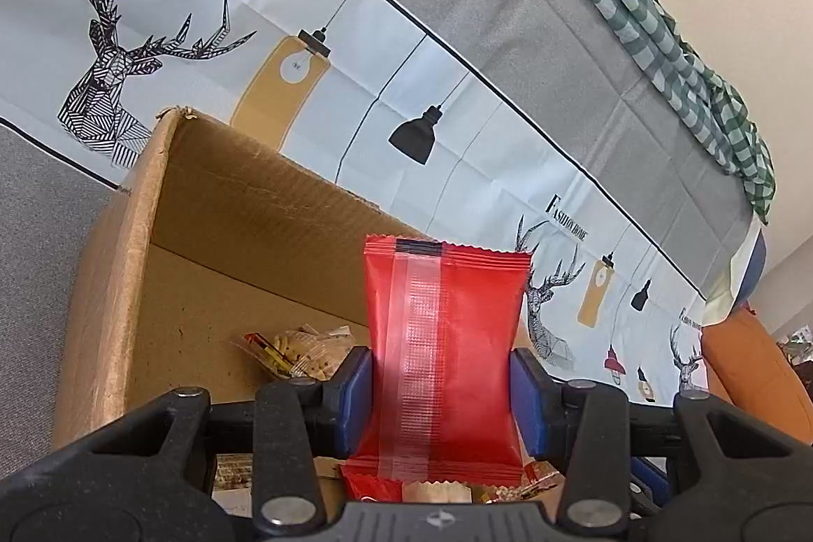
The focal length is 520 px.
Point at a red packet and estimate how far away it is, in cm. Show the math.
Position in the image: (444, 305)
Opposite edges: (431, 480), (454, 245)
Span in pixels = √((454 − 431)² + (480 − 245)²) = 236 px
Actual span ≈ 7.2 cm
Distance from the camera = focal length × actual span ÷ span in pixels = 520 × 7.2 ÷ 236 = 15.9 cm
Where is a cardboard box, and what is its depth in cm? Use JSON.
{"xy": [219, 242], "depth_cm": 30.8}
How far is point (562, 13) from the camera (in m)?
0.591
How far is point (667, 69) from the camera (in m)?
0.723
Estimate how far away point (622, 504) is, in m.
0.061
